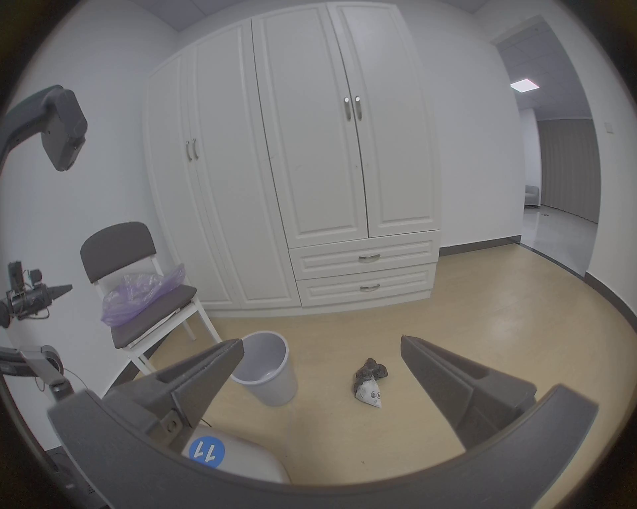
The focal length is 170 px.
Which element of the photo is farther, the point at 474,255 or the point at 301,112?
the point at 474,255

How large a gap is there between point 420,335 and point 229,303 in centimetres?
112.3

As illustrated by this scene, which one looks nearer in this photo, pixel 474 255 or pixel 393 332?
pixel 393 332

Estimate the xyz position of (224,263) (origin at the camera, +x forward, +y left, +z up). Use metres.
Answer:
(0.907, 0.532, -0.051)

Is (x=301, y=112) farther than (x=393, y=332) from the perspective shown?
No

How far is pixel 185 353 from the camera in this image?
2.580 ft

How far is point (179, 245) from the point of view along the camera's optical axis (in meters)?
0.873

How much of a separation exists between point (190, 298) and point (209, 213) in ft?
1.486

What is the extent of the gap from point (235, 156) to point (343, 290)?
0.878 metres

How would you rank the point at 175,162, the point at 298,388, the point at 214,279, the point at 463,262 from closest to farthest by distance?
the point at 298,388, the point at 175,162, the point at 214,279, the point at 463,262

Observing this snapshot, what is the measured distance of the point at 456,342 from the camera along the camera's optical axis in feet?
2.055

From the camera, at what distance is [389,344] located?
0.728m

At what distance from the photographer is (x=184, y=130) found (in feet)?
2.044

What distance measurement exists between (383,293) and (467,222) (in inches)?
47.18

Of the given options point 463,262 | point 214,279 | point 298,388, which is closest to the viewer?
point 298,388

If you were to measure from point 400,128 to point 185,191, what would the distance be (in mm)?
1108

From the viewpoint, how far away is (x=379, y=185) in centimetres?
72.3

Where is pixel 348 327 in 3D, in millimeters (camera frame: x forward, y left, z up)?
(885, -163, -395)

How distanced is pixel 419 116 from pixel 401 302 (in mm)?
1002

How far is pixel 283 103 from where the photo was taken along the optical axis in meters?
0.594

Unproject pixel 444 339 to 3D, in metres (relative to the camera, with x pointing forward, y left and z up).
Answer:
(0.663, -0.608, -0.406)

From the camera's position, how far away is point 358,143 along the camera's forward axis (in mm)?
657

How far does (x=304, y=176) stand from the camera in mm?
722
